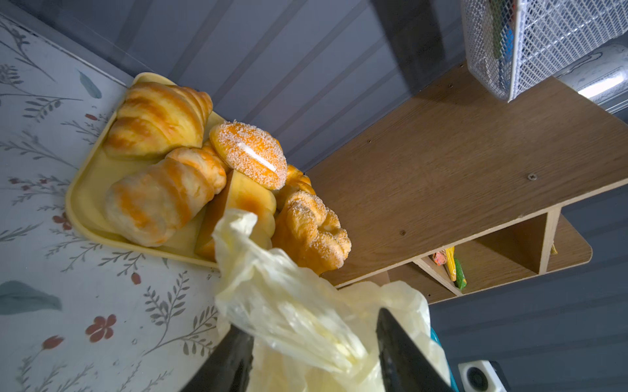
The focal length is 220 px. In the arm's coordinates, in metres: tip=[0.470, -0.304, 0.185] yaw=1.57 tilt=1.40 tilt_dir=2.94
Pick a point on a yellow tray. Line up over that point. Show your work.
Yellow tray: pixel (101, 170)
Where the gripper would land: (139, 383)
Error right in the image ≈ -0.108 m
Error up in the image ≈ 0.124 m
Image right, in the arm's axes = (cos(yaw), sin(yaw)) = (cos(1.57), sin(1.57)) = (0.001, 1.000)
Image up, in the arm's axes = (-sin(yaw), cos(yaw)) = (-1.000, 0.001)
Move = error right × image right + error up × image up = -0.108 × (0.001, 1.000) + 0.124 × (-1.000, 0.001) = (-0.124, -0.108) m
New position = tip + move = (0.470, -0.304) + (-0.124, -0.108) = (0.346, -0.412) m
Distance to move = √((-0.124)² + (-0.108)²) = 0.164 m
Lined up before moving (within 0.02 m)? 0.164 ≥ 0.02, so no
